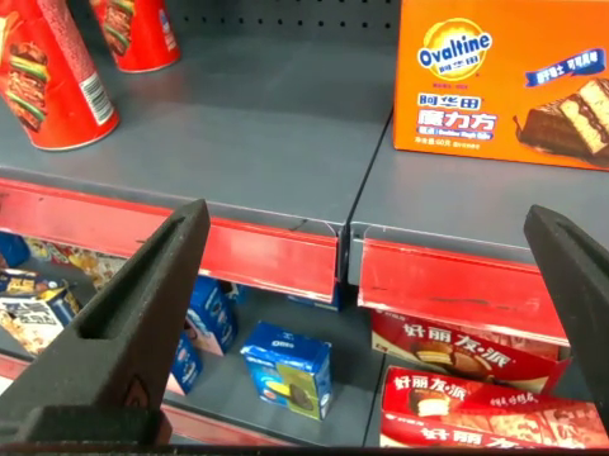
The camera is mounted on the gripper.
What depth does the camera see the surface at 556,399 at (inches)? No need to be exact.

18 inches

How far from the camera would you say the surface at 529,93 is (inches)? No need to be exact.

9 inches

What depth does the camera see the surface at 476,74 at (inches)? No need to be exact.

9 inches

